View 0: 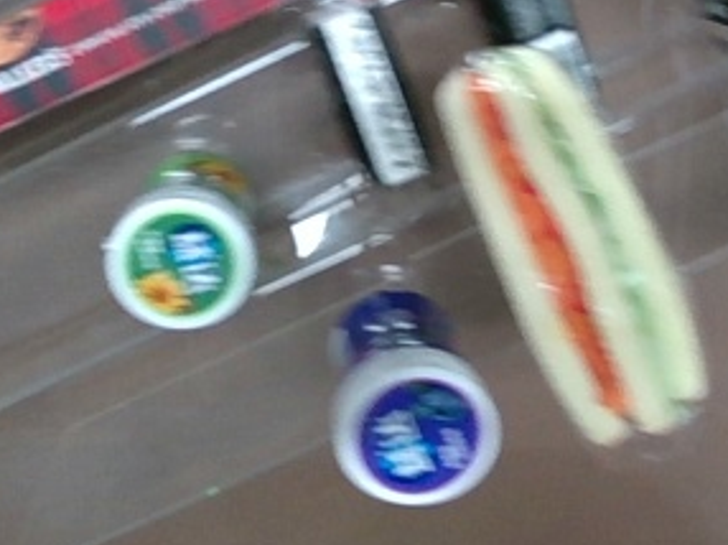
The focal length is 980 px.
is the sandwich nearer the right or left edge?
right
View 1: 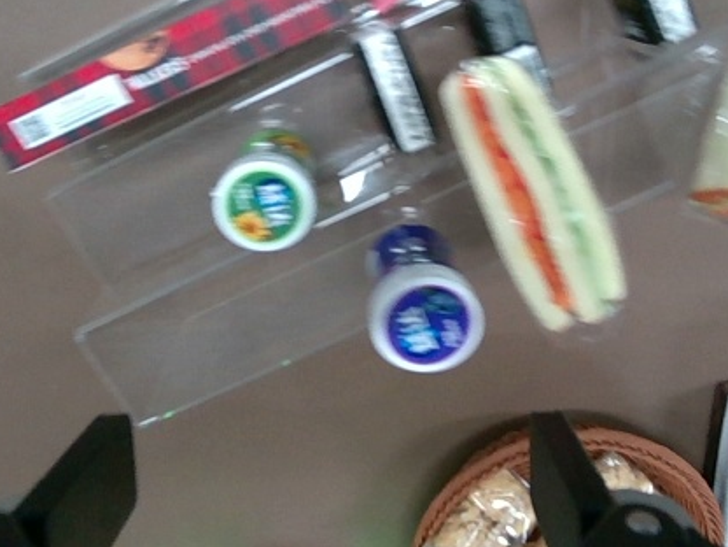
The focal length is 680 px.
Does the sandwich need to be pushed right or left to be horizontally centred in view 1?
left
